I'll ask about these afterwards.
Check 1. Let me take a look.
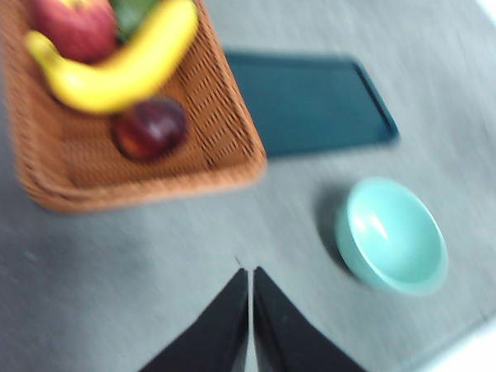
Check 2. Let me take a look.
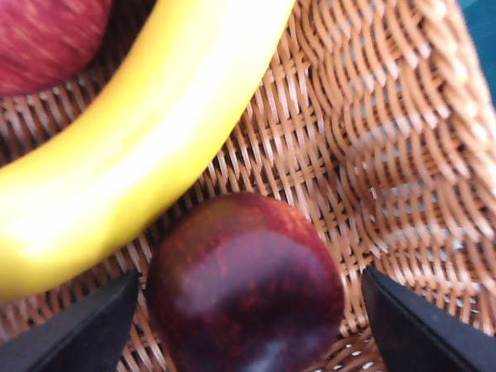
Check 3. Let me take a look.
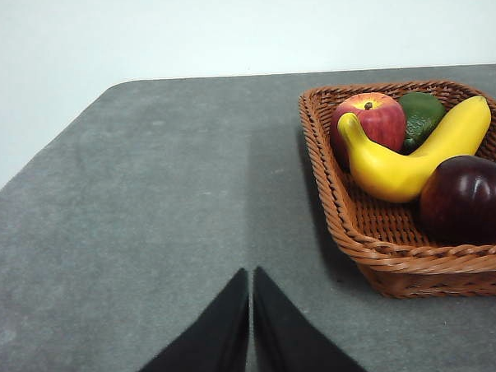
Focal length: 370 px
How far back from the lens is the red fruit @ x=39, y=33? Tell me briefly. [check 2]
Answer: 10.6 cm, roughly.
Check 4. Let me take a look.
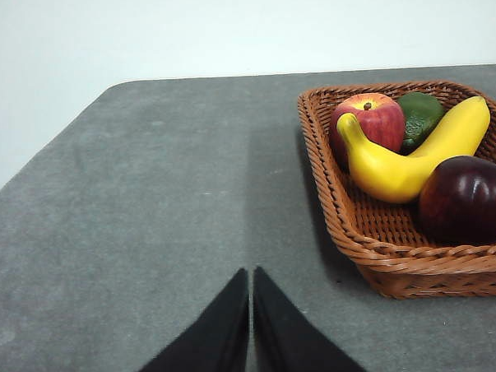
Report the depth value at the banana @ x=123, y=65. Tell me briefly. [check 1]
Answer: Looks like 34.7 cm.
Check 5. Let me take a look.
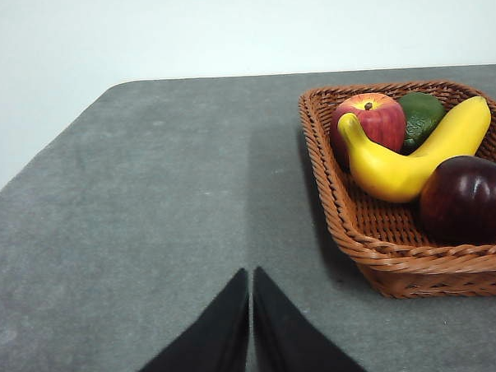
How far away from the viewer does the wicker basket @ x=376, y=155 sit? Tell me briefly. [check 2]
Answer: Close to 14.4 cm.
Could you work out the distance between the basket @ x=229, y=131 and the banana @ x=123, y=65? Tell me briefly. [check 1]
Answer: Roughly 11.5 cm.
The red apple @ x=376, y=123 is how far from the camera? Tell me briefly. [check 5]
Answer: It's roughly 32.9 cm from the lens.
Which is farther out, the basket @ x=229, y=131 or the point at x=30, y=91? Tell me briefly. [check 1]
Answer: The basket @ x=229, y=131 is the more distant one.
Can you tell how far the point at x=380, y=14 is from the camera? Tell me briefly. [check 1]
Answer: That's 70.4 cm.
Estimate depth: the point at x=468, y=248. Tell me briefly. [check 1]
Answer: Around 49.5 cm.
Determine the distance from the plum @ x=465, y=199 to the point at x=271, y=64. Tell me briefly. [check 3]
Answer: Roughly 50.9 cm.
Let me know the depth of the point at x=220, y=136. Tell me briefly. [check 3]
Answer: Estimated at 48.5 cm.
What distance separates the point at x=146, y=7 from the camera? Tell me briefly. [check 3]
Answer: I'd say 64.1 cm.
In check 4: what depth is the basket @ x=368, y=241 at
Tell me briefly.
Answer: About 21.2 cm.
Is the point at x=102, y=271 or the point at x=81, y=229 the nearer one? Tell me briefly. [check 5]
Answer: Looks like the point at x=102, y=271.
